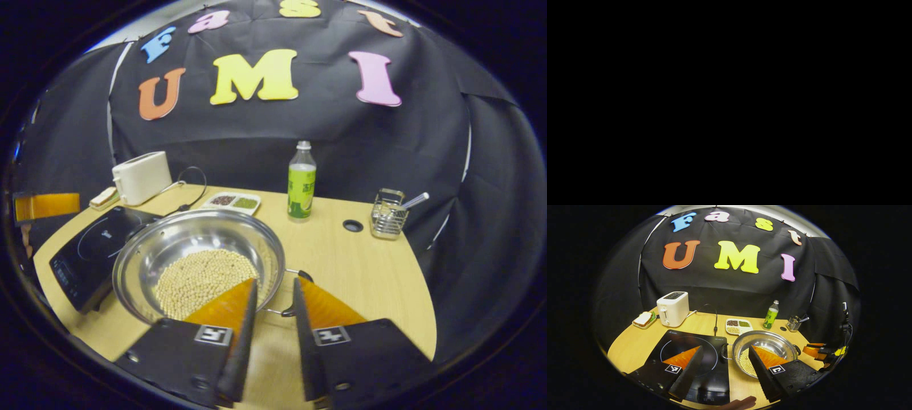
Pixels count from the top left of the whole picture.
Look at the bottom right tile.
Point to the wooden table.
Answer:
[632, 344]

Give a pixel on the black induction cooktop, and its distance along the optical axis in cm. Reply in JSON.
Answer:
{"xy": [708, 366], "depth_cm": 19.6}

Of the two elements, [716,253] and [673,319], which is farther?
[716,253]

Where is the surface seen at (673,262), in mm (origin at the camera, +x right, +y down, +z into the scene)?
(-425, -411, 523)

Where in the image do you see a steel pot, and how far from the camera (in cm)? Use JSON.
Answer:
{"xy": [775, 341], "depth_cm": 33.5}

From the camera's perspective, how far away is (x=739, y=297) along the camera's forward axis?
2.302 feet

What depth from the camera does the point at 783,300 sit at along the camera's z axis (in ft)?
2.255

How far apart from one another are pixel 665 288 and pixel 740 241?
28.85 inches

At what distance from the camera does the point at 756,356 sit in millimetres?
106

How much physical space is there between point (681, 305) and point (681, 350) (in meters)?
0.289

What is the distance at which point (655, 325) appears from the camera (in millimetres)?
372

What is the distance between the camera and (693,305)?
68.3cm

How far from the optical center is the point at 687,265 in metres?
0.560

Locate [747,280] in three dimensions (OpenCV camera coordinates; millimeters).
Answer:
(145, -247, 656)

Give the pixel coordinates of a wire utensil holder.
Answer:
(794, 323)

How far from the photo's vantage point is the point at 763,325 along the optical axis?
0.515 meters

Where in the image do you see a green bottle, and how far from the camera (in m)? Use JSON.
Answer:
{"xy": [771, 316], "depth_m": 0.461}

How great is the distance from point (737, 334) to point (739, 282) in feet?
1.442

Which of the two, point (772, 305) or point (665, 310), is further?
point (772, 305)

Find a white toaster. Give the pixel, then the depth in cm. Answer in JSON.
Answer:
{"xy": [673, 308], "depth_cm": 36.9}

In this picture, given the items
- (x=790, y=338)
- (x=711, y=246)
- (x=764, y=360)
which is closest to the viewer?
(x=764, y=360)

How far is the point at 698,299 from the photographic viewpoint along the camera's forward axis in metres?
0.674

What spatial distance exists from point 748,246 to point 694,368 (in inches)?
32.40
